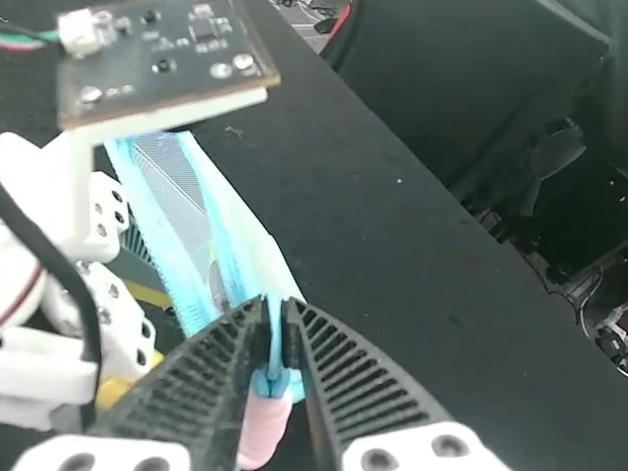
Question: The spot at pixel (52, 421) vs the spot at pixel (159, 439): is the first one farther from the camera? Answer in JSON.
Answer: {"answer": true}

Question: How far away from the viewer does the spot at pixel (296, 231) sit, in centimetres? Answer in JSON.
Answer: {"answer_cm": 41.1}

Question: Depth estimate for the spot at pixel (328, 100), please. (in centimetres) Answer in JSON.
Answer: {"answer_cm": 54.7}

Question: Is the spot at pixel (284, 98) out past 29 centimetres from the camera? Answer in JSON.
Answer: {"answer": true}

